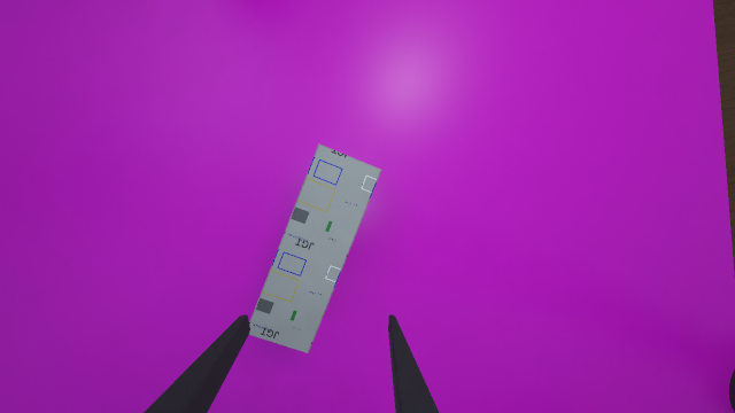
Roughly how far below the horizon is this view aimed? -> 83 deg
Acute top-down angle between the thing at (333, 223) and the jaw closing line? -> 68 deg
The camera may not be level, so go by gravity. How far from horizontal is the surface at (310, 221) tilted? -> 0 deg
